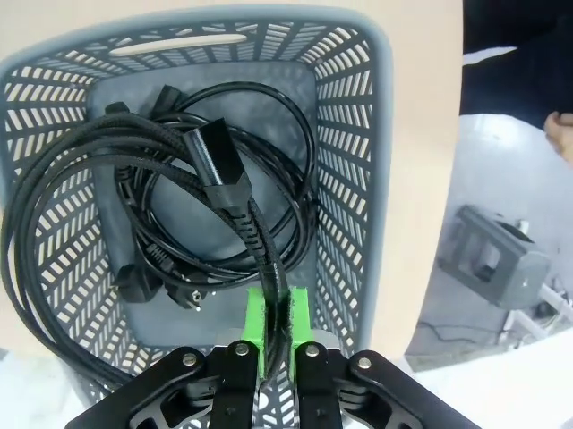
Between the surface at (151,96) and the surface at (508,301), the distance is 1321 millimetres.
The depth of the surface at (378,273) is 186 millimetres.
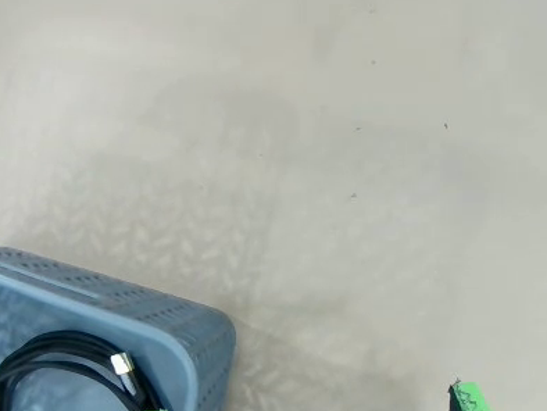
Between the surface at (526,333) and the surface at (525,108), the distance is 152 millimetres.
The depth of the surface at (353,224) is 316 millimetres.
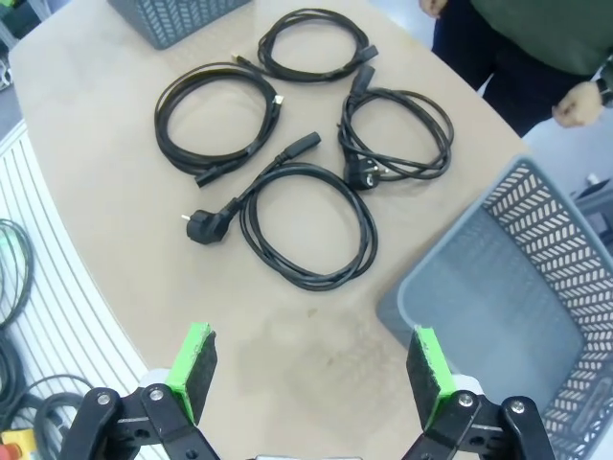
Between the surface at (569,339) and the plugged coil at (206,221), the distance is 508 millimetres.
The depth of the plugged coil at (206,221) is 369 millimetres.
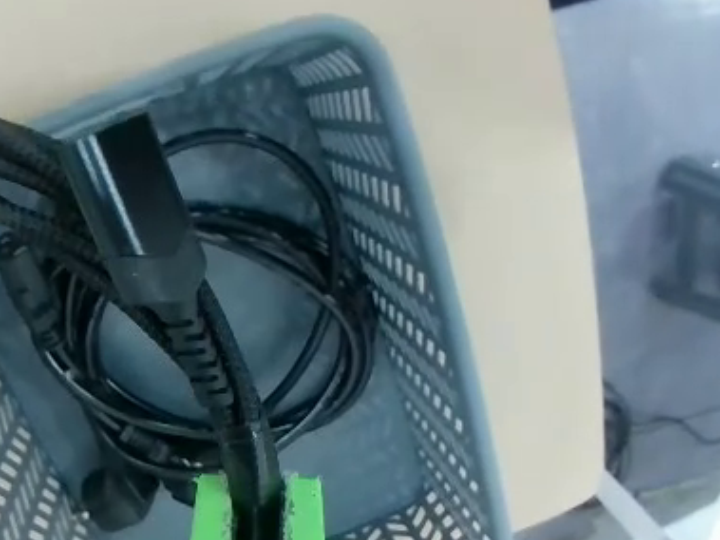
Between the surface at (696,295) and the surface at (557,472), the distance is 1132 millimetres.
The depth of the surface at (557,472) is 445 millimetres.
